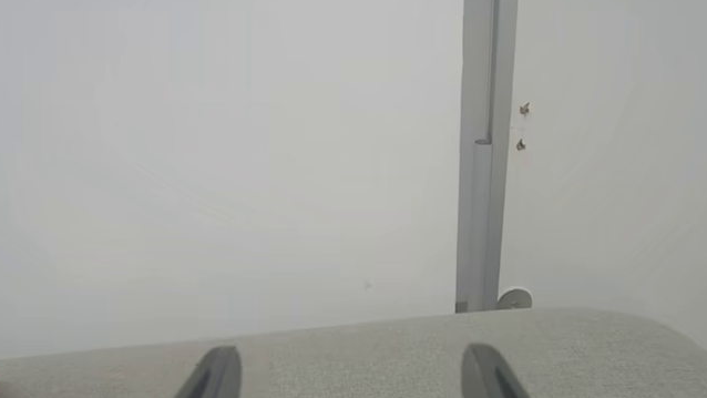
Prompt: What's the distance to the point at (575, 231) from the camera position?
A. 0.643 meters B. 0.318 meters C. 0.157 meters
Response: A.

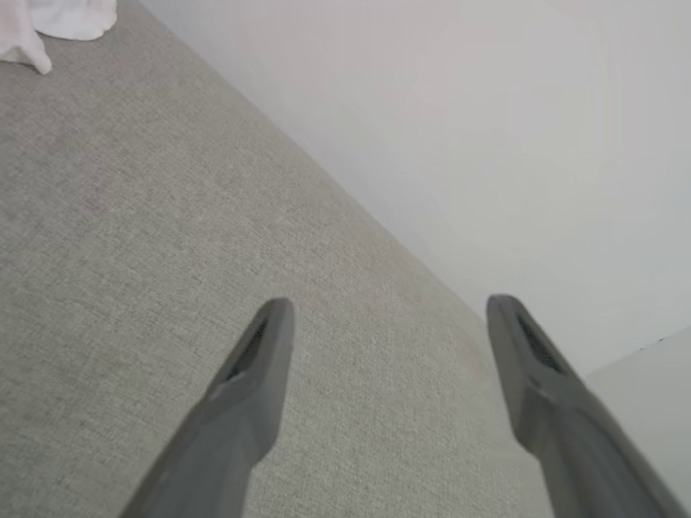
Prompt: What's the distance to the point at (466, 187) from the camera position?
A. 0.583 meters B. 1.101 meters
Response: A.

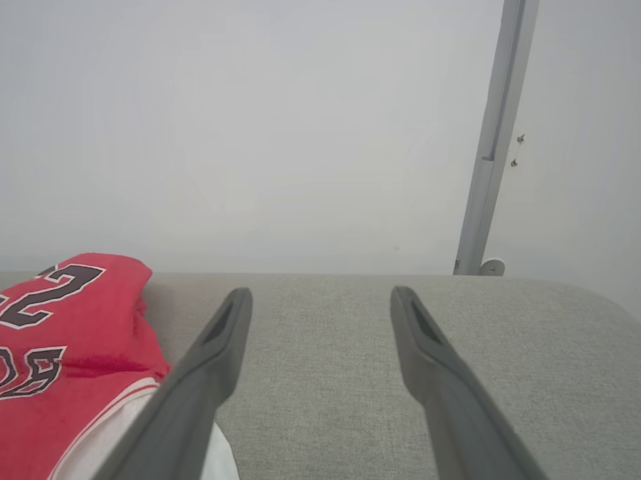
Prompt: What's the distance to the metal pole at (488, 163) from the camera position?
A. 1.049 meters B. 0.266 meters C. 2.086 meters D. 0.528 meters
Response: D.

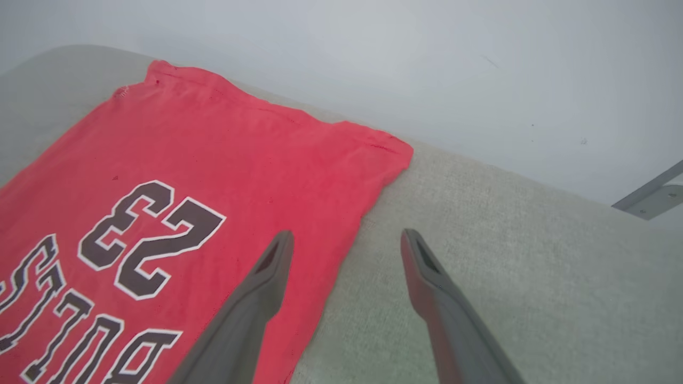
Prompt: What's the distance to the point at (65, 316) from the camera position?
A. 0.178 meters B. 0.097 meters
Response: A.

